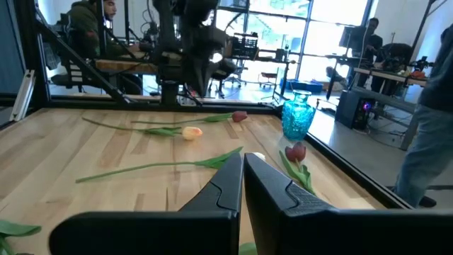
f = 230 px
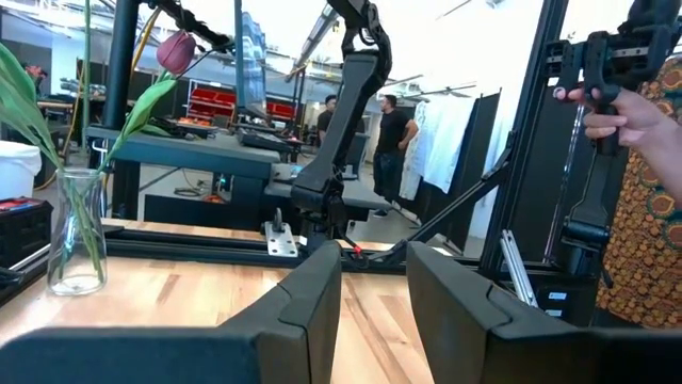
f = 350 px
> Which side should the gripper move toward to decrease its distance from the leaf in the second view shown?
left
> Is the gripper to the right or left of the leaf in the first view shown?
right
